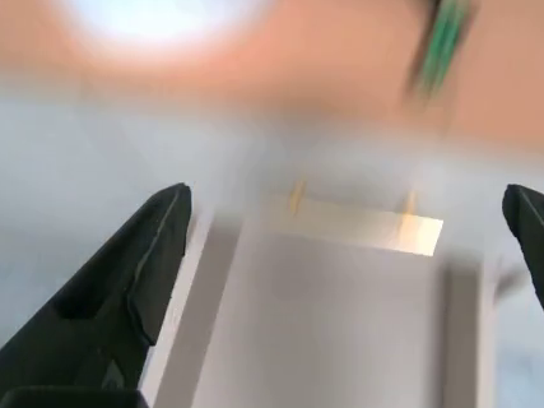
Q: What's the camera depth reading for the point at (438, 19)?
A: Roughly 25.8cm
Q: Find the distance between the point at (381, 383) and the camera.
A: Roughly 54.3cm
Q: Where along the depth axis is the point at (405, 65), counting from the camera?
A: Roughly 25.4cm
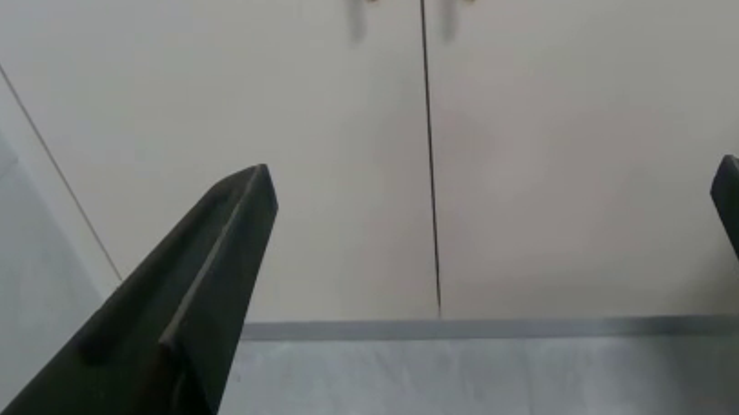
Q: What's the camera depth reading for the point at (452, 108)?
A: Roughly 56.0cm
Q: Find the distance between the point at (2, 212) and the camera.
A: Roughly 63.4cm
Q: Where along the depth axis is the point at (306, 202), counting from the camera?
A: Roughly 65.3cm
